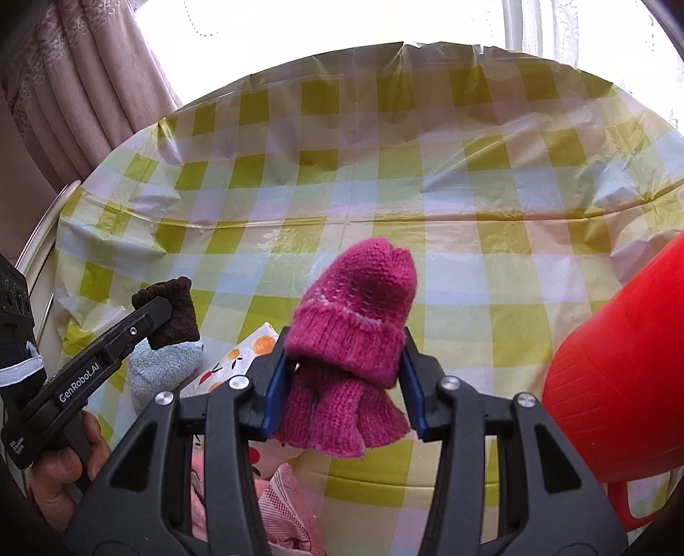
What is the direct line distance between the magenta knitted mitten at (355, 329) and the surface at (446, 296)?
~14.9 cm
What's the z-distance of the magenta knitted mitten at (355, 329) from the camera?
~8.8 cm
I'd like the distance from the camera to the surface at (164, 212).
~34.9 cm
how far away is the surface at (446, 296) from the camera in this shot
~21.3 cm
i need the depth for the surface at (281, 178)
~35.3 cm
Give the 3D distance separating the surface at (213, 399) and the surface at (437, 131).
~36.1 cm
